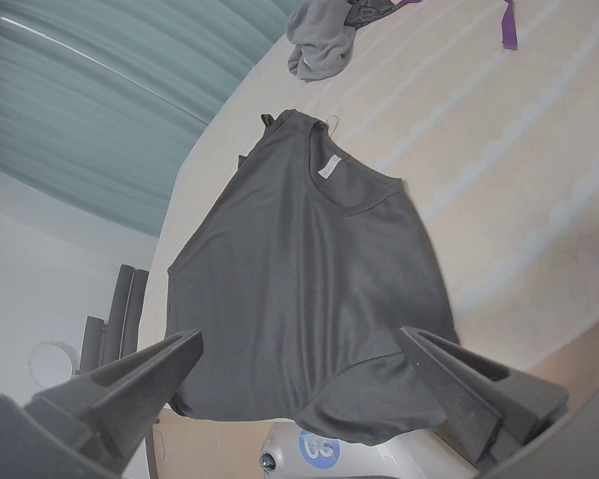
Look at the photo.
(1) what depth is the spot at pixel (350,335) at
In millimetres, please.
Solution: The depth is 176 millimetres.
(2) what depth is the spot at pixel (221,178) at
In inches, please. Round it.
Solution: 22 inches or so.
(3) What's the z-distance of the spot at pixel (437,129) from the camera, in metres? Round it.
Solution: It's about 0.18 metres away.
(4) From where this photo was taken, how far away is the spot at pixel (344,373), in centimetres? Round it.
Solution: Close to 17 centimetres.
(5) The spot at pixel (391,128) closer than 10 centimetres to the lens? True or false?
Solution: False.
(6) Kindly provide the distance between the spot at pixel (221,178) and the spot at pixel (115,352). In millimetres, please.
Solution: It's about 2109 millimetres.
